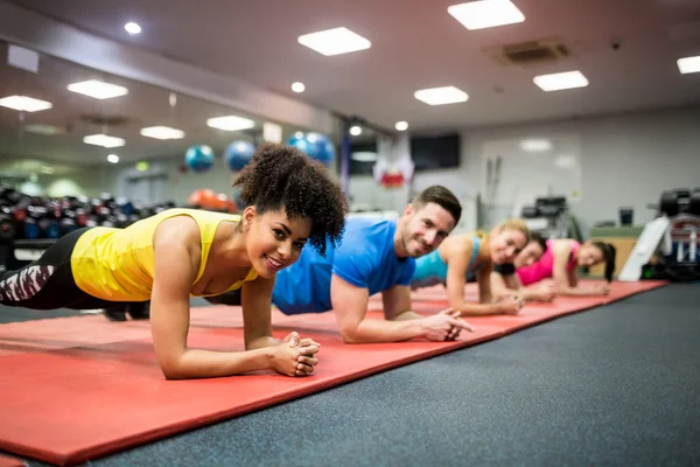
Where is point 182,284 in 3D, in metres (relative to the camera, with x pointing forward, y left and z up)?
(1.60, 0.45, -0.14)

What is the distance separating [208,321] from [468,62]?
5.28 meters

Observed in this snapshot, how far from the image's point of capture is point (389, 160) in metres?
12.2

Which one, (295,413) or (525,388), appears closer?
(295,413)

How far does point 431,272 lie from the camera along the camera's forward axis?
3.87 meters

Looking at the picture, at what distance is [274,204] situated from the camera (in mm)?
1643

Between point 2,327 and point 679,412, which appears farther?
point 2,327

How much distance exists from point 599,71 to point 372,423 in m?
7.60

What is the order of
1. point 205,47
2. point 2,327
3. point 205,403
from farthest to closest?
point 205,47, point 2,327, point 205,403

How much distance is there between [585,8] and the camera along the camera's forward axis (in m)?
5.62

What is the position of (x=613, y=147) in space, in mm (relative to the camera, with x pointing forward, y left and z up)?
(10547, -4646, 1514)

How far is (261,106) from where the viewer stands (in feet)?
28.6

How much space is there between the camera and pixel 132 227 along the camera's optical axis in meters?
1.89

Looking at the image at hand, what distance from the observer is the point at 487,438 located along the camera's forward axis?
1275 millimetres

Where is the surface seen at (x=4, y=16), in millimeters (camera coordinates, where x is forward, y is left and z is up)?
(5504, 3188, 1994)

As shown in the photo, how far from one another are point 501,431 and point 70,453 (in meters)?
0.88

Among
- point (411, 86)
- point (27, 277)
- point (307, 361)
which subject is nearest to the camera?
point (307, 361)

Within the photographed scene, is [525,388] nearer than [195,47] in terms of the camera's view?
Yes

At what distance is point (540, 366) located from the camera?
2.15 m

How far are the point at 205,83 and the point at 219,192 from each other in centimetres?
201

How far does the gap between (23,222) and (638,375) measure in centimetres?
544

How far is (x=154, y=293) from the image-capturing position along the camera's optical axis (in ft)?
5.23

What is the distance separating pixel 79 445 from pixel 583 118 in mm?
10967
